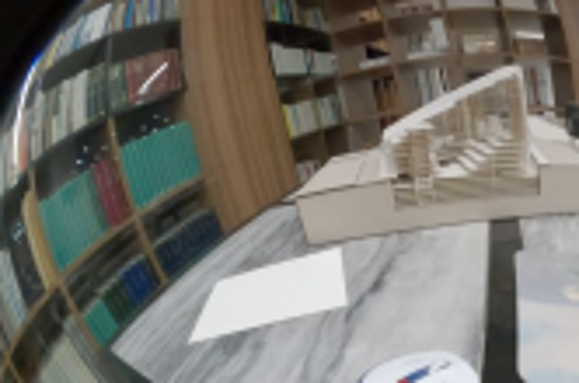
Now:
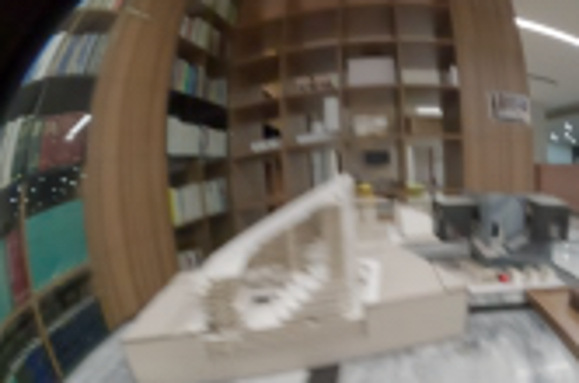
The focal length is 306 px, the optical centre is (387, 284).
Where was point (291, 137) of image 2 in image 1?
[400, 55]
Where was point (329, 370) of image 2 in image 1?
[510, 222]
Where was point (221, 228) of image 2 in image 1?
[336, 140]
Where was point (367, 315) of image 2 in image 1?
[541, 176]
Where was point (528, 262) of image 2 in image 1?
out of view
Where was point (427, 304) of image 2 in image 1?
out of view
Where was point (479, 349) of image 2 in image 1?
out of view
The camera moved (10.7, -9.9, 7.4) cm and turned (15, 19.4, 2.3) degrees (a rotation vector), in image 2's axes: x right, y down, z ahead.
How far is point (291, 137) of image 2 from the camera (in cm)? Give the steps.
Same point in image 1: (400, 55)
Lens distortion: too large to triangulate
Estimated depth ≈ 254.5 cm
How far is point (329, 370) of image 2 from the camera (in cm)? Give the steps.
Same point in image 1: (510, 222)
Lens distortion: too large to triangulate
Estimated depth ≈ 41.4 cm
